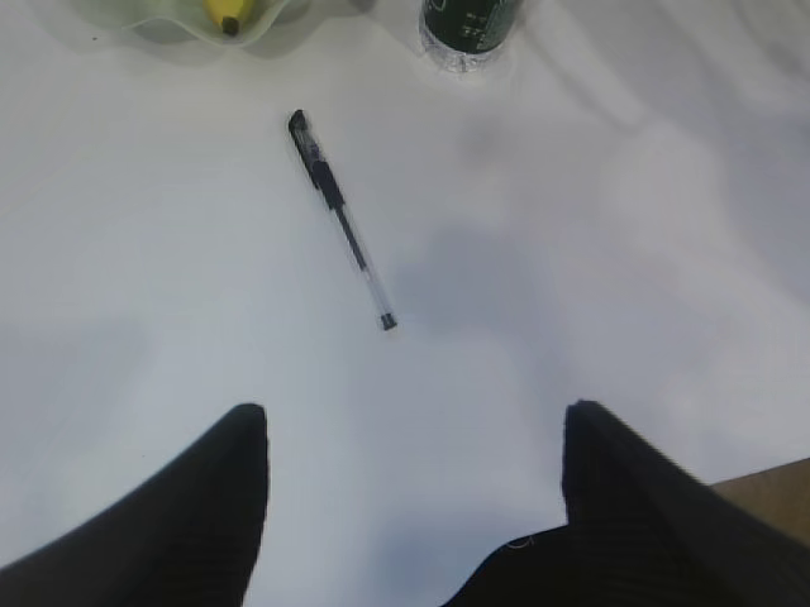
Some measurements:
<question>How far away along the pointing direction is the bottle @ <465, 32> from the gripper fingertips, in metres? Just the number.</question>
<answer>0.311</answer>
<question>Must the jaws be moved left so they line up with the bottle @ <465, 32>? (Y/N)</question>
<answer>N</answer>
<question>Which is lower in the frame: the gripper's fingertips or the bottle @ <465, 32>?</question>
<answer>the gripper's fingertips</answer>
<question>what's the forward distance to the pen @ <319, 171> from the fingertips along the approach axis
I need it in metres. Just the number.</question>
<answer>0.285</answer>
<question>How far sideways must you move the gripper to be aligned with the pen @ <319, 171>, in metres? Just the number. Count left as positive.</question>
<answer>+0.058</answer>
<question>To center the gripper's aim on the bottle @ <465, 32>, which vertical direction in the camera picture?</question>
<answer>up</answer>
